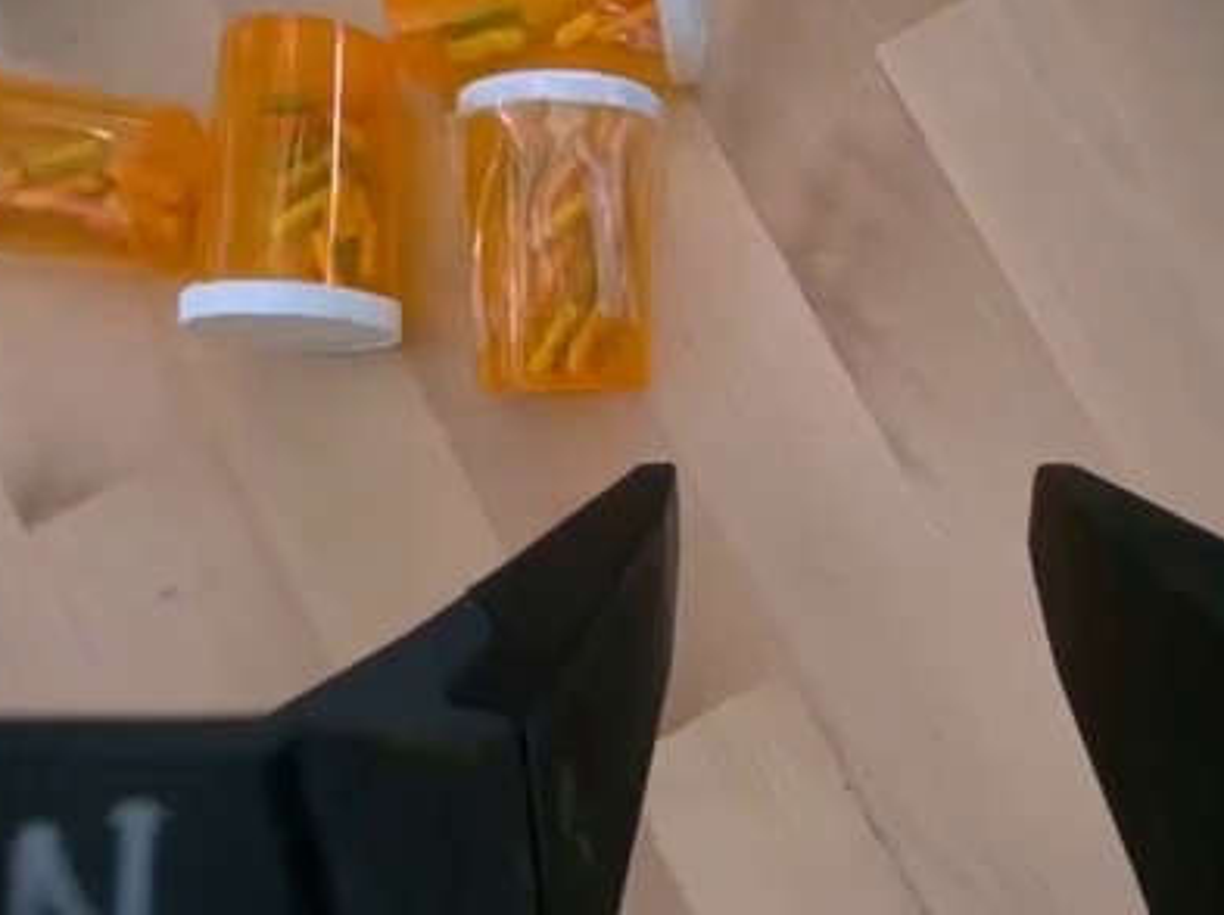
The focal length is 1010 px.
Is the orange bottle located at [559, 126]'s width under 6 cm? Yep.
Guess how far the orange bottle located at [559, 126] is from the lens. I'd estimate 0.211 m.
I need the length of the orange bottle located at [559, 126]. I'd say 0.066 m.
